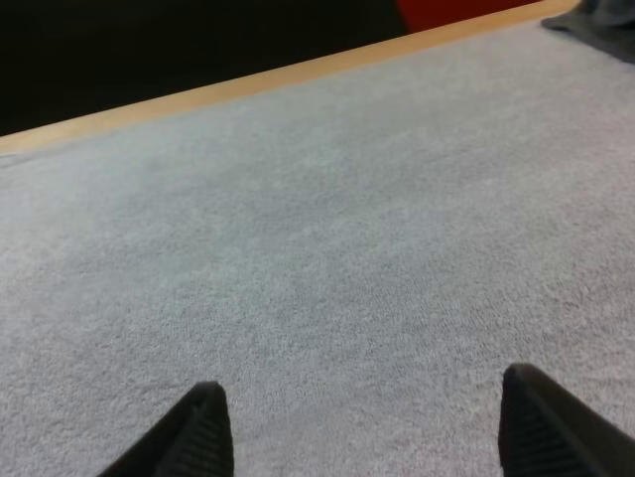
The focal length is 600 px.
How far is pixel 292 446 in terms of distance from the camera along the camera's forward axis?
22.1cm

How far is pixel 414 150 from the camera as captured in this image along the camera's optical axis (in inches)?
13.92

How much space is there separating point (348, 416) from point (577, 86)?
0.267m

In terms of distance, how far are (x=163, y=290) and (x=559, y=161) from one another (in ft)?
0.709

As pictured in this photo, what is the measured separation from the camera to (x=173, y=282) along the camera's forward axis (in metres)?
0.303

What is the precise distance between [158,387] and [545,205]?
19.9 cm

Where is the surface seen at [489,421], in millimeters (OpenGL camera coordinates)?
(56, -61, -215)

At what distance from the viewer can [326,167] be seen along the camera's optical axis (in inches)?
14.06

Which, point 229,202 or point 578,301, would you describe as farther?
point 229,202

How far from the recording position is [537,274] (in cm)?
26.4

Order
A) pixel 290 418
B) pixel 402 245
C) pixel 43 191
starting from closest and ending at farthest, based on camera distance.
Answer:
pixel 290 418 < pixel 402 245 < pixel 43 191

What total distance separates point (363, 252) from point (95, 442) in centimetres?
14.2

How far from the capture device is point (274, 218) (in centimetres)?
32.9

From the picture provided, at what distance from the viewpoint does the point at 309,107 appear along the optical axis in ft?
1.376

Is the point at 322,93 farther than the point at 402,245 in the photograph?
Yes

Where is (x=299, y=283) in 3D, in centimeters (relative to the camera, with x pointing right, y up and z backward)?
(-1.5, -1.6, -28.6)

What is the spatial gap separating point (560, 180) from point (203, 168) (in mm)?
211

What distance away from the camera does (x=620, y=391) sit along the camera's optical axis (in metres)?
0.216

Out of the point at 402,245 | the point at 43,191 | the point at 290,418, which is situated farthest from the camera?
the point at 43,191

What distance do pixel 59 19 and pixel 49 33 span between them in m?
0.018

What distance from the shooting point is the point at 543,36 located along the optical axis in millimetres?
440

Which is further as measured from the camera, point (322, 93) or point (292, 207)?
point (322, 93)

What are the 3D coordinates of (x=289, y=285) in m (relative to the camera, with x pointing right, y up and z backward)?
(-0.020, -0.017, -0.286)
